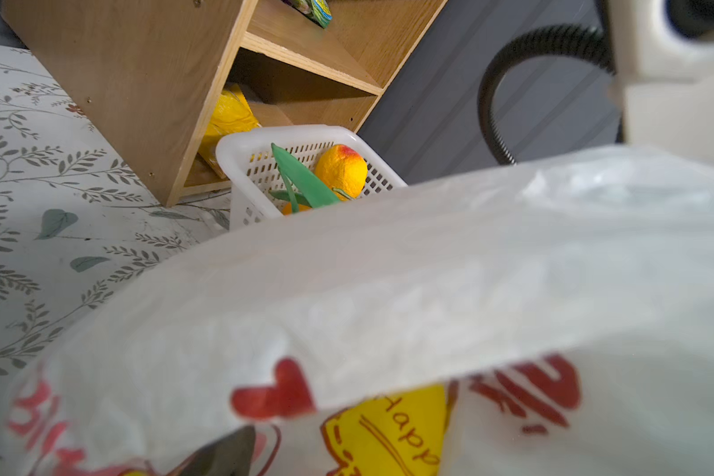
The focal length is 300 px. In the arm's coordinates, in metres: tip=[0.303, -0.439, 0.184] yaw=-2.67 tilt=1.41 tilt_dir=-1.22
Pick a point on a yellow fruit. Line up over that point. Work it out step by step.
Yellow fruit: at (340, 168)
Going straight down, the gripper lands: below the image
Offset right in the image ≈ 0.010 m
Offset up in the image ≈ 0.310 m
Image right, in the arm's axes = (cos(yaw), sin(yaw)) = (cos(-2.67), sin(-2.67)) = (-0.891, -0.454)
Image up, in the arm's axes = (-sin(yaw), cos(yaw)) = (0.454, -0.891)
Move = offset right × image right + offset up × image up = 0.010 × (-0.891, -0.454) + 0.310 × (0.454, -0.891) = (0.132, -0.281) m
Goal = tip + move = (0.303, -0.439) + (0.132, -0.281) = (0.435, -0.720) m
Distance to move = √(0.132² + (-0.281)²) = 0.310 m
Lined up already (within 0.02 m)? 0.310 ≥ 0.02, so no
